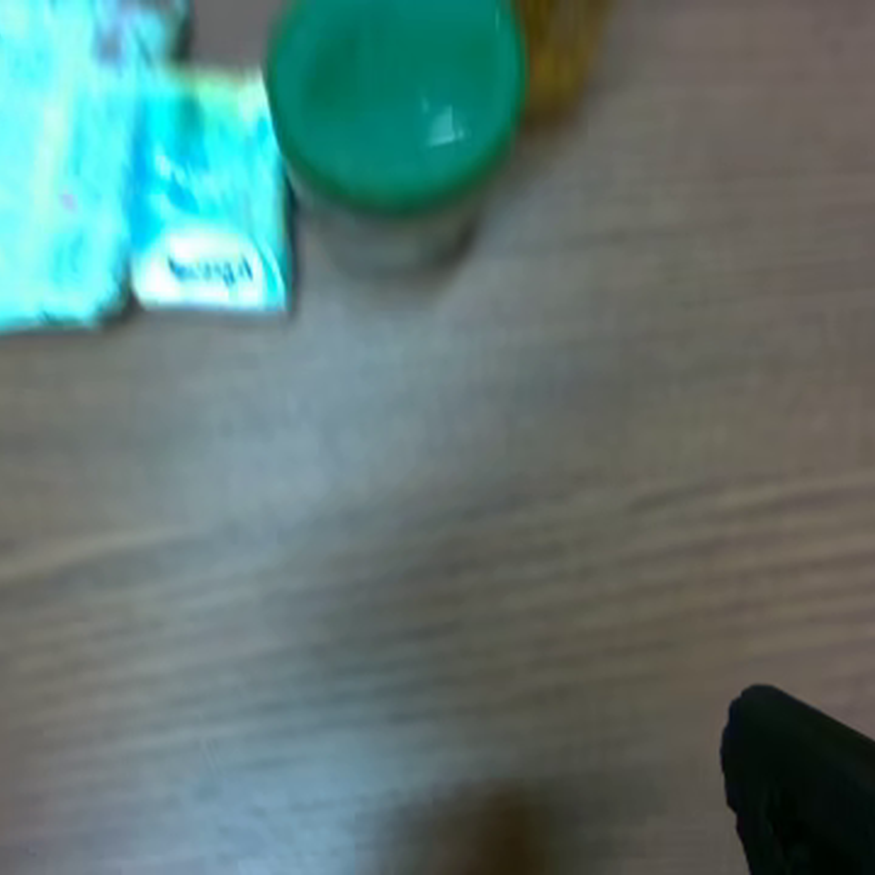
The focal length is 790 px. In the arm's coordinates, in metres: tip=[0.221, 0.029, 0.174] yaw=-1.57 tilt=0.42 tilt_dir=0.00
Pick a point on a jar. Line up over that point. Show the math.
Jar: at (394, 71)
Spot straight below the gripper: (350, 528)
Offset right in the picture: about 0.011 m
Offset up in the picture: about 0.122 m
Picture right, in the arm's axes = (cos(yaw), sin(yaw)) = (cos(-1.57), sin(-1.57)) = (0.001, -1.000)
Picture up, in the arm's axes = (-sin(yaw), cos(yaw)) = (1.000, 0.001)
Move = offset right * picture right + offset up * picture up = 0.011 * (0.001, -1.000) + 0.122 * (1.000, 0.001) = (0.122, -0.011) m
New position = tip + move = (0.221, 0.029) + (0.122, -0.011) = (0.343, 0.018) m
Distance to move = sqrt(0.122^2 + (-0.011)^2) = 0.122 m
Lined up before the move (within 0.02 m)? 0.122 >= 0.02, so no
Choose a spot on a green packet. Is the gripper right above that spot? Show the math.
Green packet: at (212, 195)
Spot straight below the gripper: (350, 528)
Offset right in the picture: about -0.044 m
Offset up in the picture: about 0.109 m
Picture right, in the arm's axes = (cos(yaw), sin(yaw)) = (cos(-1.57), sin(-1.57)) = (0.001, -1.000)
Picture up, in the arm's axes = (-sin(yaw), cos(yaw)) = (1.000, 0.001)
Move = offset right * picture right + offset up * picture up = -0.044 * (0.001, -1.000) + 0.109 * (1.000, 0.001) = (0.109, 0.044) m
New position = tip + move = (0.221, 0.029) + (0.109, 0.044) = (0.330, 0.073) m
Distance to move = sqrt(0.109^2 + 0.044^2) = 0.118 m
Lined up (within 0.02 m)? 0.118 >= 0.02, so no
